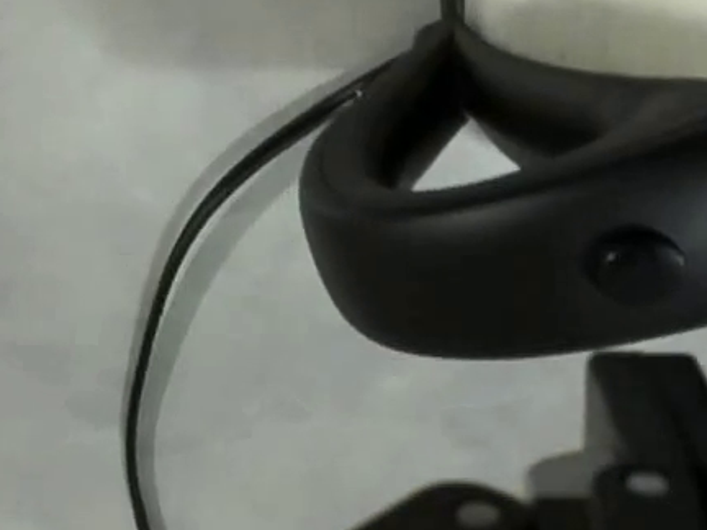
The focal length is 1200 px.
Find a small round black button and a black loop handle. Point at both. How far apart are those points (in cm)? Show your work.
Small round black button: pixel (635, 262), depth ≈ 22.0 cm
Black loop handle: pixel (468, 262), depth ≈ 22.3 cm
Gap in the image plane ≈ 3.1 cm
Depth gap = 22.3 - 22.0 = 0.3 cm
Total distance = √(gap in the image plane² + depth gap²) = √(3.1² + 0.3²) = 3.1 cm
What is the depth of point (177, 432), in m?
0.483
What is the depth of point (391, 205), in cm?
23.5
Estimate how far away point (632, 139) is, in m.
0.227
